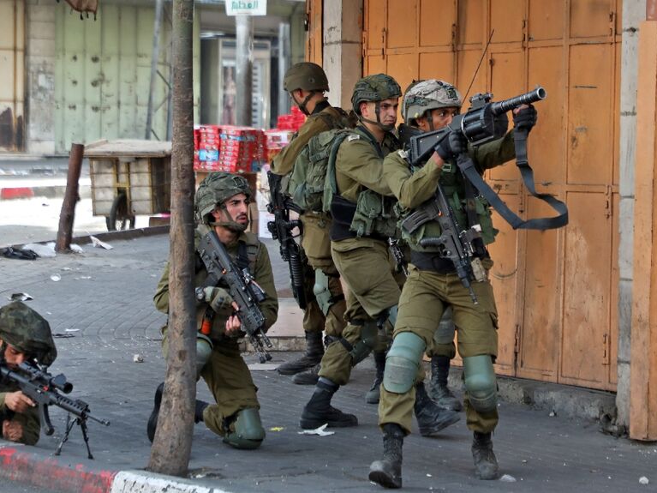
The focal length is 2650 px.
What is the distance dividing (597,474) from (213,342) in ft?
7.28

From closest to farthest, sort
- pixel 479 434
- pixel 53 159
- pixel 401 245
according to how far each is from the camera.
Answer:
pixel 479 434
pixel 401 245
pixel 53 159

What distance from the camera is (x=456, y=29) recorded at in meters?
16.8

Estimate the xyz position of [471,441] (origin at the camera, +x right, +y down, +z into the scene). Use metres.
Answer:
(0.76, 1.03, 14.00)

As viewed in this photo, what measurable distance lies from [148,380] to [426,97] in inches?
204

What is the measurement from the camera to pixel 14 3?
207 feet

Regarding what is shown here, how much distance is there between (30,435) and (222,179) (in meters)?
1.62

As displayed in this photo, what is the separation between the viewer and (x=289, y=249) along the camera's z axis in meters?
17.5

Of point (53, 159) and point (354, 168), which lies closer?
point (354, 168)

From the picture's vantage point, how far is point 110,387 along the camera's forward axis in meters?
16.5

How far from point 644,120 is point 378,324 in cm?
219

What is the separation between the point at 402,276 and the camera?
587 inches

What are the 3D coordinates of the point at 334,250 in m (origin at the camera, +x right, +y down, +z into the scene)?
(0.03, 0.02, 14.62)

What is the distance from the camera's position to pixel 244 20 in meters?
44.3

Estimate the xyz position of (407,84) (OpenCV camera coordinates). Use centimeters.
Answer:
(52, -107, 1758)

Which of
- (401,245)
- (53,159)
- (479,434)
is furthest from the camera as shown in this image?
(53,159)

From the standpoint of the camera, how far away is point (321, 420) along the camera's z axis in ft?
47.1

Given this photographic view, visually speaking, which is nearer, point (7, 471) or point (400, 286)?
point (7, 471)

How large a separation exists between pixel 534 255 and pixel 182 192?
4.50 metres

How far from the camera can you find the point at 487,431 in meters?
12.0

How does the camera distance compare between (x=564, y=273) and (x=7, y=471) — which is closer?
(x=7, y=471)

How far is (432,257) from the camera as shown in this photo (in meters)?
12.1

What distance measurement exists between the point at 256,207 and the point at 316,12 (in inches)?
533
